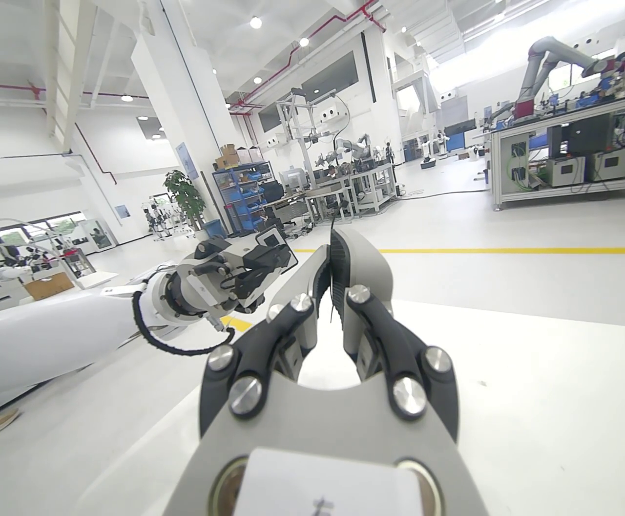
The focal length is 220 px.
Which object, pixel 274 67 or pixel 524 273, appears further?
pixel 274 67

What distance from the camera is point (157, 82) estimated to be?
11.497 ft

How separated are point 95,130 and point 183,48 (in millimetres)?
4284

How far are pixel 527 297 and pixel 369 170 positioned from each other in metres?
2.986

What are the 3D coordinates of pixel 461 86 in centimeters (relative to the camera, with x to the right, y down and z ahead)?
(334.5, -398.0, 558.3)

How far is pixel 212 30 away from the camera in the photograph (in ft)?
13.806

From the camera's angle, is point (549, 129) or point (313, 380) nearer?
point (313, 380)

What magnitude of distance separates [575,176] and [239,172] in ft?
15.463

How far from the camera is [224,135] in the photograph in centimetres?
403.6

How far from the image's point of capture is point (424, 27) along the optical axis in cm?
496.9

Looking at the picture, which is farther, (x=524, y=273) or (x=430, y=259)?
(x=430, y=259)

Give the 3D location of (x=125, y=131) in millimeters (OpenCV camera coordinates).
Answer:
(-5665, -3019, 5990)

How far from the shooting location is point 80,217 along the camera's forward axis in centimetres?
574.7

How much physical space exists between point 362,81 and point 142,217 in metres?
7.276

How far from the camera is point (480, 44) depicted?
17.292 feet

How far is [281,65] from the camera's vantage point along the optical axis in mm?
5998

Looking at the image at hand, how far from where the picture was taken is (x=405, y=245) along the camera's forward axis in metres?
2.395
